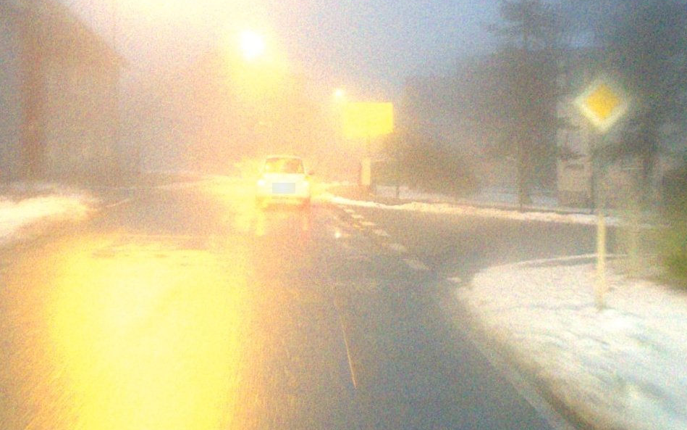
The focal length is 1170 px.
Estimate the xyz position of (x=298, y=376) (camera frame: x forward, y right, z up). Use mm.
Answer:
(8087, -308, -1052)

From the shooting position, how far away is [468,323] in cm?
1090

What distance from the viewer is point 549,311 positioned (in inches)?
436

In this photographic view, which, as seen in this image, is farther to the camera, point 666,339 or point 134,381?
point 666,339

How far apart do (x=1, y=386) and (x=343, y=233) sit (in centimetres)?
6089

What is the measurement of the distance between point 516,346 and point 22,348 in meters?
3.85

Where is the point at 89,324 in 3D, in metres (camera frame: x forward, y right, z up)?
(10.22, -2.22, -0.91)

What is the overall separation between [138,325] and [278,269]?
5.40 metres

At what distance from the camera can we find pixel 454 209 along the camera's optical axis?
3341 centimetres

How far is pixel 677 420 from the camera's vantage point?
684 centimetres

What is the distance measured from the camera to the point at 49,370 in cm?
817

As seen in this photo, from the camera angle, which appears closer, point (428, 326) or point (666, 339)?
point (666, 339)

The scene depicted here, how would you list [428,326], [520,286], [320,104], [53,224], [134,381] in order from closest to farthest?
[134,381]
[428,326]
[520,286]
[53,224]
[320,104]

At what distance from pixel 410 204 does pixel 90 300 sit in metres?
23.3

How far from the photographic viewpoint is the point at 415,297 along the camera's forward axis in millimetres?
12945

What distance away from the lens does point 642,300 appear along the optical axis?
10968 millimetres

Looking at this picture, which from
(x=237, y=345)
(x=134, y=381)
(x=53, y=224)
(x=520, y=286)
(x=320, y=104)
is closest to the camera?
(x=134, y=381)

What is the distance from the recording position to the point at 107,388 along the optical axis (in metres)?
7.68

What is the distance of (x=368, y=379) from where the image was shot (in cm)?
791

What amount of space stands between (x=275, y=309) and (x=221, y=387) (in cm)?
393

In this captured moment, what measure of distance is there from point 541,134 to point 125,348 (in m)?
4.28

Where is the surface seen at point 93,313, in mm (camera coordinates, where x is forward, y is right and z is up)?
(10981, -2352, -879)

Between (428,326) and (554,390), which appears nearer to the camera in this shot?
(554,390)
